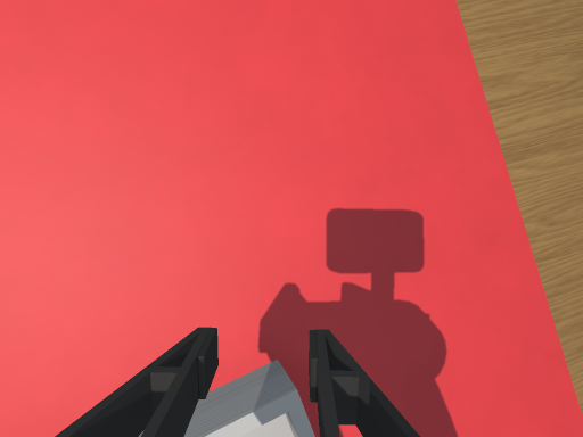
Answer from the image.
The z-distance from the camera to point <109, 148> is 8.7 in.
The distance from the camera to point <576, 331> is 40.4 in.
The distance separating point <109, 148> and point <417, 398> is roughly 10.3 in.
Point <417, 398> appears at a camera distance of 9.9 in.
